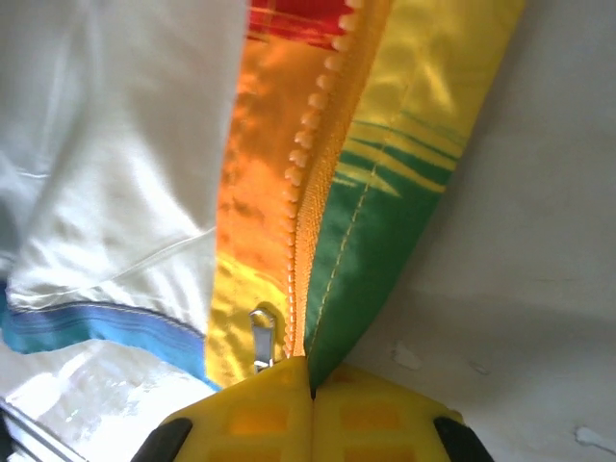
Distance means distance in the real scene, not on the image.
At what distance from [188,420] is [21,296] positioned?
0.453 ft

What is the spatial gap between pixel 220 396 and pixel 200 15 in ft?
0.26

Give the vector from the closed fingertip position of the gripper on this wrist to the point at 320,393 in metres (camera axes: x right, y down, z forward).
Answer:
(0.002, -0.005, -0.021)

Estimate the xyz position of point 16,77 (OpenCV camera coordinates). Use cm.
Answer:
(-9.5, -5.2, 12.2)

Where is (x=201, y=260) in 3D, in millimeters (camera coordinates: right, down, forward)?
(-31, 7, 109)

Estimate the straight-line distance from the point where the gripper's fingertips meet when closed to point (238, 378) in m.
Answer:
0.03

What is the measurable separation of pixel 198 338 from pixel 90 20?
3.73 inches

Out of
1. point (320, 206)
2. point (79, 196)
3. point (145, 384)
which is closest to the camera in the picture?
point (320, 206)

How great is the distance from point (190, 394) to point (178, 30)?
120mm

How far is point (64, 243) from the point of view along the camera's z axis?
0.436ft

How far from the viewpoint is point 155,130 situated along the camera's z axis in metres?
0.10

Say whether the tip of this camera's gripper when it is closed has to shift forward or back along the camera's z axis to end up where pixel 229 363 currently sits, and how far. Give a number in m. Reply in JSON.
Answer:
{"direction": "forward", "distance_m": 0.021}

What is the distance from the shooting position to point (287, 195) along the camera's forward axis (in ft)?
0.28

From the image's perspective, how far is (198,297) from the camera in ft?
0.38

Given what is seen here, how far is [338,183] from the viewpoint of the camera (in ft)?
0.25

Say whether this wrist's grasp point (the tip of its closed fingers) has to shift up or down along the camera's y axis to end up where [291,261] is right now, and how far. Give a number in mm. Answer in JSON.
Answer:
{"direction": "up", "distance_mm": 29}

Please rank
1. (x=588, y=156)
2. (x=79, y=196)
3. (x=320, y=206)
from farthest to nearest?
(x=79, y=196) > (x=320, y=206) > (x=588, y=156)

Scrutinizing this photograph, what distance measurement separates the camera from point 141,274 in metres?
0.12

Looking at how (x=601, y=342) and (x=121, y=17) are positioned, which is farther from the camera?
(x=121, y=17)

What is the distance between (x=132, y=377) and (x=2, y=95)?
0.12m

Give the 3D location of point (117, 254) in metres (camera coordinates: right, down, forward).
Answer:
(-0.063, 0.006, 0.125)

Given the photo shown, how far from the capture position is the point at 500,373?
0.08 metres

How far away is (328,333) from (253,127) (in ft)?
0.16

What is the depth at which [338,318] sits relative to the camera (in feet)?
0.27

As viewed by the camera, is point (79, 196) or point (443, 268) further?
point (79, 196)

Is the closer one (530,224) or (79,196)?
(530,224)

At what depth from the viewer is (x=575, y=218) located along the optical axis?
0.208 ft
